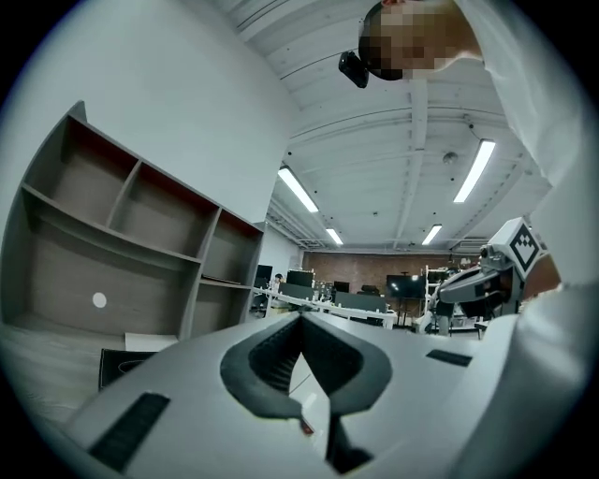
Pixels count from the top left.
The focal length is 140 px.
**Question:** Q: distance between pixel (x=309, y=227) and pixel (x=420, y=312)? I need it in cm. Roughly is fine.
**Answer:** 483 cm.

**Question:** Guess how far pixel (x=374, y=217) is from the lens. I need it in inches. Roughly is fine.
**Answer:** 134 in.

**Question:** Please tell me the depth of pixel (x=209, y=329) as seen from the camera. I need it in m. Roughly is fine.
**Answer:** 0.52 m.

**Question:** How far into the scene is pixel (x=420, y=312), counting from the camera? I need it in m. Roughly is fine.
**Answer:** 3.54 m.

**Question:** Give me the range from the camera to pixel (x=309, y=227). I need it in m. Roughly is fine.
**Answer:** 4.76 m.

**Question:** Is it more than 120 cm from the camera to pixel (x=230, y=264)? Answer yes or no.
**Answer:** No.

